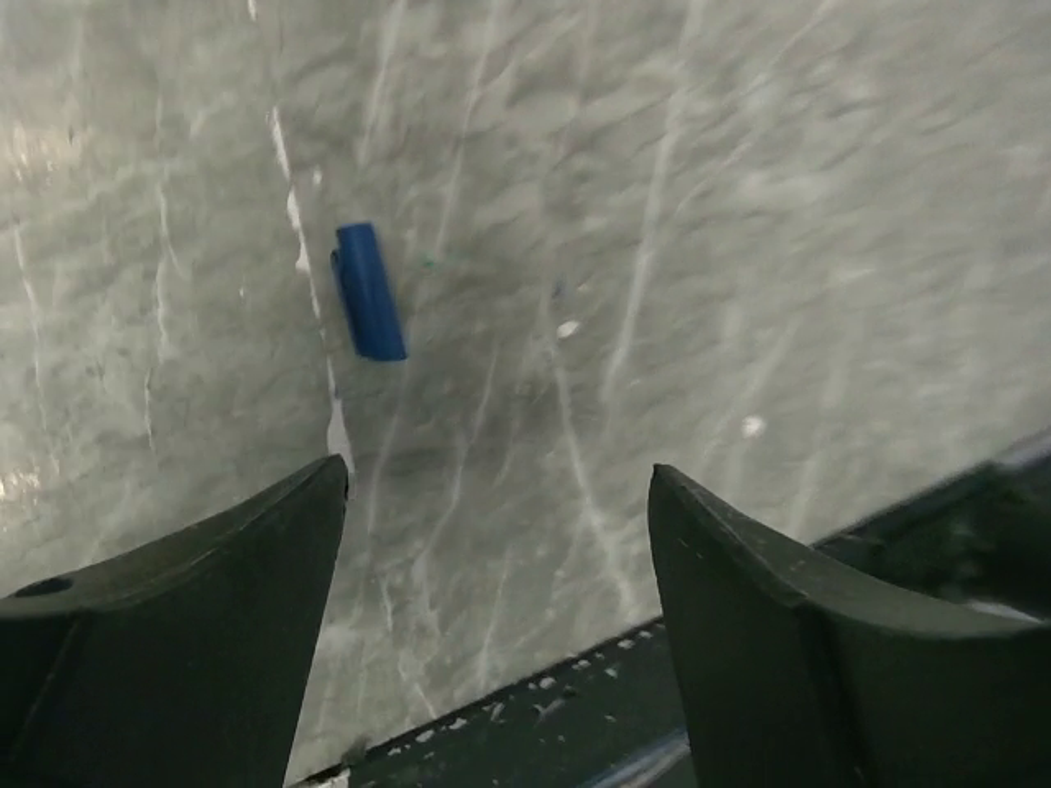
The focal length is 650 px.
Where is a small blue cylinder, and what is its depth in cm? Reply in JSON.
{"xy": [358, 270], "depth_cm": 18.8}
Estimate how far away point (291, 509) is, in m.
0.113
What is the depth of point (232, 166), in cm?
17.4
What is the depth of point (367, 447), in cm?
20.6
